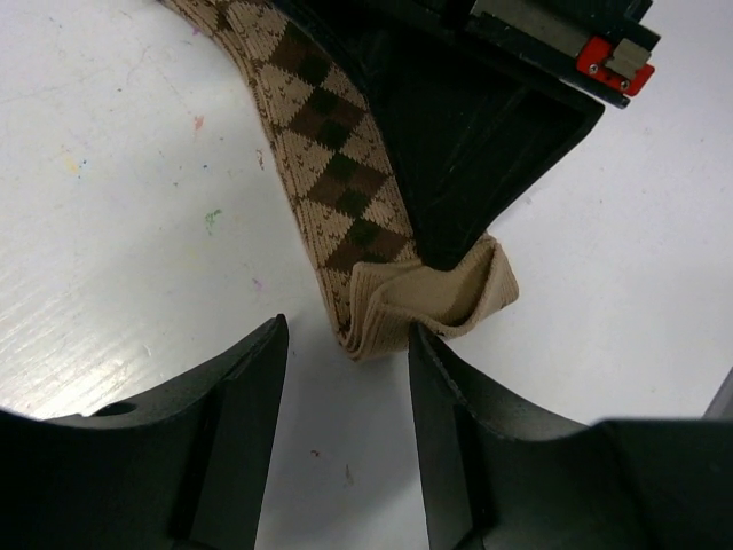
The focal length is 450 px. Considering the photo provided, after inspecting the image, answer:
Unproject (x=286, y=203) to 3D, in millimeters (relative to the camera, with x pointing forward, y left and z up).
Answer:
(179, 31, 30)

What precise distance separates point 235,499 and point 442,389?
0.05m

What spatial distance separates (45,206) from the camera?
0.15 m

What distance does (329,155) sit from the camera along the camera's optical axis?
7.06 inches

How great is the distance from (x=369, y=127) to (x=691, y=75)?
0.23 meters

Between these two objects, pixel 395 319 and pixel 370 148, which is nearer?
pixel 395 319

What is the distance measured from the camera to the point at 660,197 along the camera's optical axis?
24.3cm

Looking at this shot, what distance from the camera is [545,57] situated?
105 mm

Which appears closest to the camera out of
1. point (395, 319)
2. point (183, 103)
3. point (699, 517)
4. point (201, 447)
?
point (699, 517)

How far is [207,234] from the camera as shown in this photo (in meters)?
0.17

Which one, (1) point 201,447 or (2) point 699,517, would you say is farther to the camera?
(1) point 201,447

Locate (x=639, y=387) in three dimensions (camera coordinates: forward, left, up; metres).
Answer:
(0.211, -0.131, -0.052)

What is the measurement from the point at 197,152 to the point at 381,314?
0.313 feet

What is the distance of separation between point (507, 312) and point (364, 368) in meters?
0.07

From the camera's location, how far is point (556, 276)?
210 millimetres

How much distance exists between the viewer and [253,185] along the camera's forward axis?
0.579 ft

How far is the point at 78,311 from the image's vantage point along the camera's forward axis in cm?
14.8

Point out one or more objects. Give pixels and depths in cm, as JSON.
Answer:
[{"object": "white counter", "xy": [103, 230], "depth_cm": 15.6}, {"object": "socks", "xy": [344, 172], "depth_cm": 17.9}]
